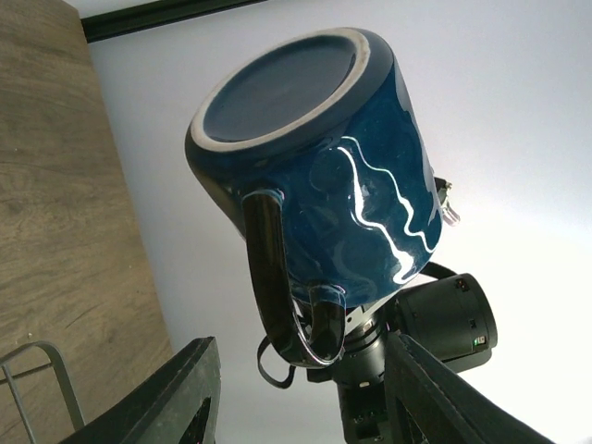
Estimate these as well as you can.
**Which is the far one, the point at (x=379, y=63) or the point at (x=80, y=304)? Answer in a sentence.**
The point at (x=80, y=304) is further away.

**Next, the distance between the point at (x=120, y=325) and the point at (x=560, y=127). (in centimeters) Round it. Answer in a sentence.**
They're about 81 centimeters apart.

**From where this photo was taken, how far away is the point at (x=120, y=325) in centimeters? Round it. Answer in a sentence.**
It's about 55 centimeters away.

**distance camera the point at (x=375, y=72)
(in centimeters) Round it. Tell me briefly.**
11 centimeters, roughly.

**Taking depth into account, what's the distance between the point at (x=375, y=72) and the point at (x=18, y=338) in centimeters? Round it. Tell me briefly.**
44 centimeters or so.

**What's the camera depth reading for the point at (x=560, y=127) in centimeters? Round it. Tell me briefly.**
Maybe 64 centimeters.

